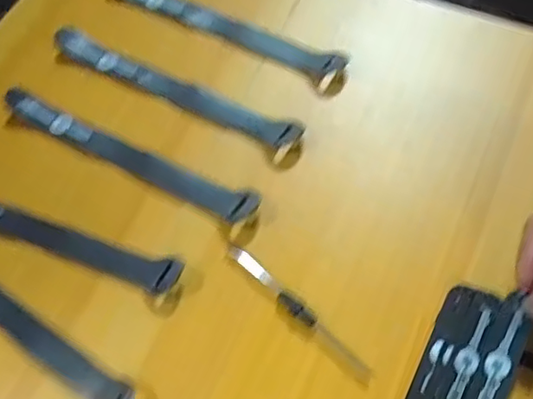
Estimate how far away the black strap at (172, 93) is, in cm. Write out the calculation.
Edges: (55, 46), (299, 148)
Actual size ~ 18.2 cm
Size in the image = sqrt((299 - 55)**2 + (148 - 46)**2) = 264 px
Focal length ~ 580 px
Depth = focal length * actual size / size in the image = 580 * 18.2 / 264 = 40.0 cm
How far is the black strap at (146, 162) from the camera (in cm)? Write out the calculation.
Edges: (6, 104), (256, 215)
Actual size ~ 17.8 cm
Size in the image = sqrt((256 - 6)**2 + (215 - 104)**2) = 274 px
Depth = focal length * actual size / size in the image = 580 * 17.8 / 274 = 37.7 cm
